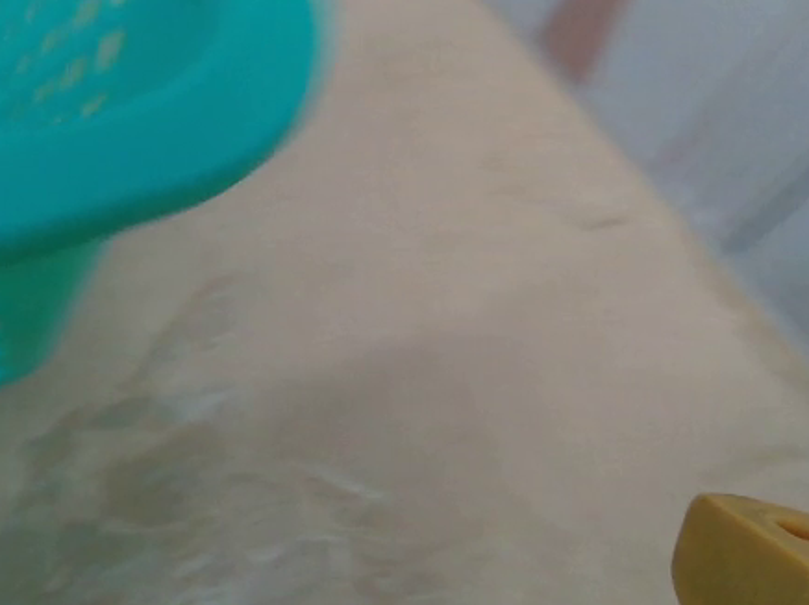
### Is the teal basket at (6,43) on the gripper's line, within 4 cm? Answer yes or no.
No

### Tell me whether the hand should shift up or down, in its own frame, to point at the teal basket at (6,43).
Up

